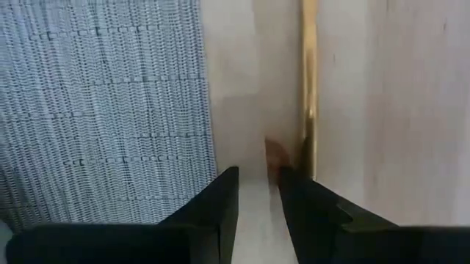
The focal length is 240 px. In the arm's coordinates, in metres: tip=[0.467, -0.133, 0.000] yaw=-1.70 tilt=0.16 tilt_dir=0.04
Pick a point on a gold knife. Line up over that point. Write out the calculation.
Gold knife: at (308, 95)
Where the gripper would land: (258, 173)
Offset right in the image ≈ 0.020 m
Offset up in the image ≈ 0.036 m
Image right, in the arm's axes = (cos(yaw), sin(yaw)) = (cos(-1.70), sin(-1.70)) = (-0.129, -0.992)
Image up, in the arm's axes = (-sin(yaw), cos(yaw)) = (0.992, -0.129)
Move = offset right · image right + offset up · image up = 0.020 · (-0.129, -0.992) + 0.036 · (0.992, -0.129) = (0.033, -0.024) m
Target = tip + move = (0.467, -0.133) + (0.033, -0.024) = (0.500, -0.157) m
Distance to move = √(0.033² + (-0.024)²) = 0.041 m
Lined up before the move (within 0.02 m)? 0.041 ≥ 0.02, so no
